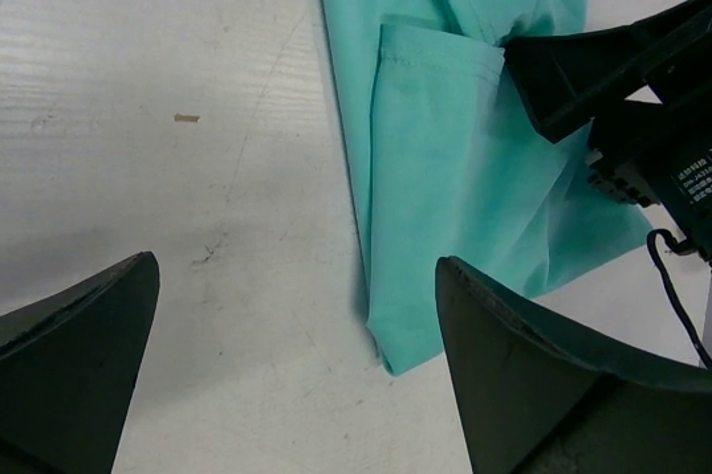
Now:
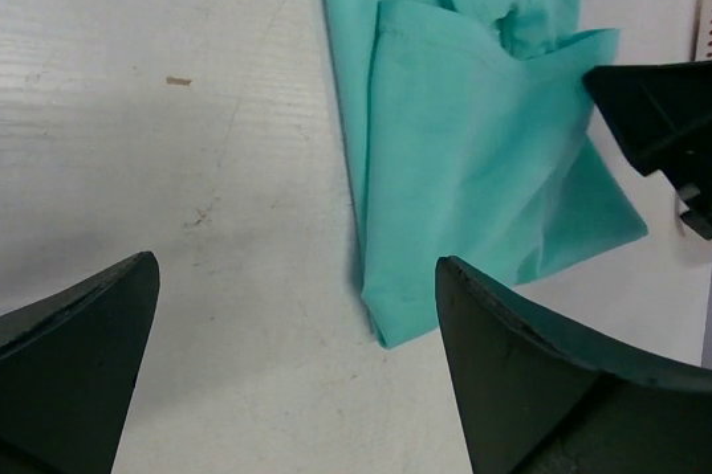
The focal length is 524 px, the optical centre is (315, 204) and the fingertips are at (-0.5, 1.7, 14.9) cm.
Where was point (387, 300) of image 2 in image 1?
[393, 329]
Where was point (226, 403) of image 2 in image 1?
[232, 435]
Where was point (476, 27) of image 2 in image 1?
[479, 48]
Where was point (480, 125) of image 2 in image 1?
[483, 147]
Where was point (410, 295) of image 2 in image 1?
[415, 324]
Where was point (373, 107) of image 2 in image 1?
[377, 136]
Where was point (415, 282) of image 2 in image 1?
[421, 312]
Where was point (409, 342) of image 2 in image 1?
[414, 368]
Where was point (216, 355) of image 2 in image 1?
[225, 389]
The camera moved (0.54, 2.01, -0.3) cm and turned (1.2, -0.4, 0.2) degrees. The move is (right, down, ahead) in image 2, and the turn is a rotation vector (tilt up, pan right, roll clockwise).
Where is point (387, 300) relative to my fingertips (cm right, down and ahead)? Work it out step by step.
Match in image 1: (393, 329)
Lens distortion: small
Corrected for the turn = (393, 329) rotated by (-1.2, 0.4, -0.2) degrees = (398, 341)
Parallax in y = 341 - 300 = 41 px
Pixels from centre = 341 - 204 = 137 px
Depth = (focal length · move down - pixels from centre · move ahead) / parallax = (524 · 2.01 - 137 · (-0.3)) / 41 = (1053.24 - (-41.1)) / 41 = 1094.34 / 41 = 26.7 cm
Right of the camera = (x - centre x) · depth / focal length = (387 - 315) · 26.7 / 524 = 3.7 cm
Down from the camera = (y - centre y) · depth / focal length = (300 - 204) · 26.7 / 524 = 4.9 cm
From the fingertips = (right, down, depth) - fingertips = (3.7, 4.9, 26.7) - (-0.5, 1.7, 14.9) = (4.2, 3.2, 11.8) cm
If I closed now, would that point be between the fingertips? no
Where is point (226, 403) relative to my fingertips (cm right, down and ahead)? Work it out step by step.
Match in image 1: (232, 435)
Lens distortion: small
Corrected for the turn = (232, 435) rotated by (-1.2, 0.4, -0.2) degrees = (236, 448)
Parallax in y = 448 - 403 = 45 px
Pixels from centre = 448 - 204 = 244 px
Depth = (focal length · move down - pixels from centre · move ahead) / parallax = (524 · 2.01 - 244 · (-0.3)) / 45 = (1053.24 - (-73.2)) / 45 = 1126.44 / 45 = 25.0 cm
Right of the camera = (x - centre x) · depth / focal length = (226 - 315) · 25.0 / 524 = -4.2 cm
Down from the camera = (y - centre y) · depth / focal length = (403 - 204) · 25.0 / 524 = 9.5 cm
From the fingertips = (right, down, depth) - fingertips = (-4.2, 9.5, 25.0) - (-0.5, 1.7, 14.9) = (-3.7, 7.8, 10.1) cm
If I closed now, would that point be between the fingertips? no
